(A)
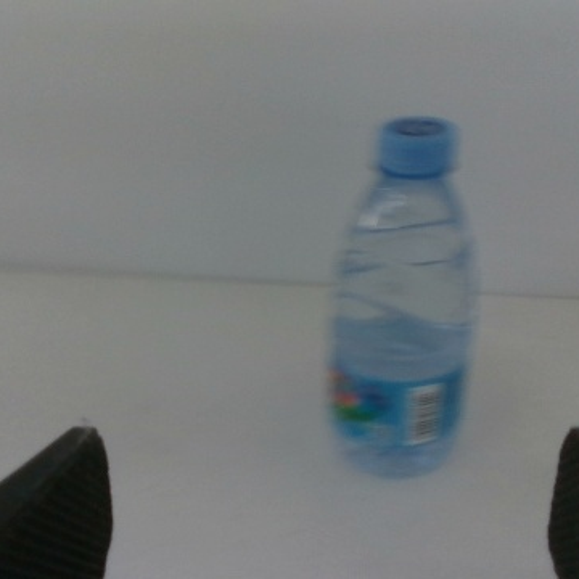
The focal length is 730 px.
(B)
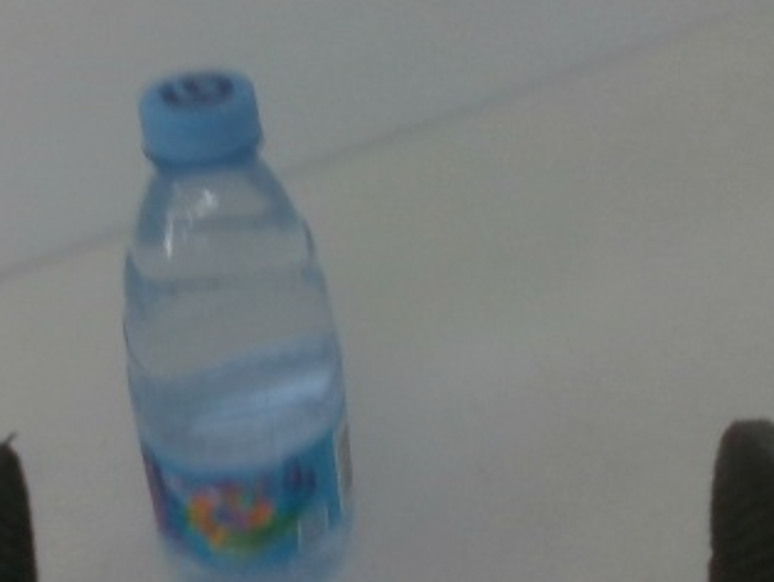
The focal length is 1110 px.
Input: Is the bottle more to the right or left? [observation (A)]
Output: Right
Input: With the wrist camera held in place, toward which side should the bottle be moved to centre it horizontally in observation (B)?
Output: Right
